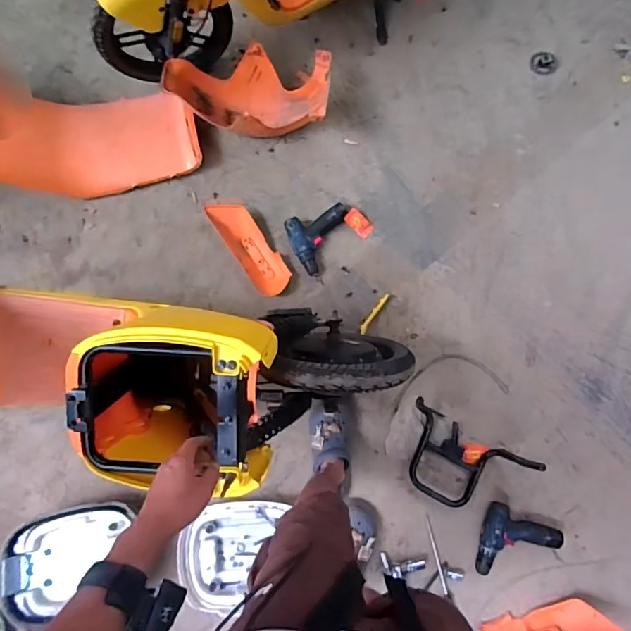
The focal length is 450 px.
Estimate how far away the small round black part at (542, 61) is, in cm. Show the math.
Edges: (529, 63), (558, 63)
Physical size ≈ 8.9 cm
Apparent size = 558 − 529 = 29 px
Depth = focal length × physical size ÷ apparent size = 450 × 8.9 ÷ 29 = 138.1 cm
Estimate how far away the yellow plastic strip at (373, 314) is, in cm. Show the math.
Edges: (388, 293), (360, 334)
Physical size ≈ 14.0 cm
Apparent size = √((388 − 360)² + (334 − 293)²) = 50 px
Depth = focal length × physical size ÷ apparent size = 450 × 14.0 ÷ 50 = 126.0 cm
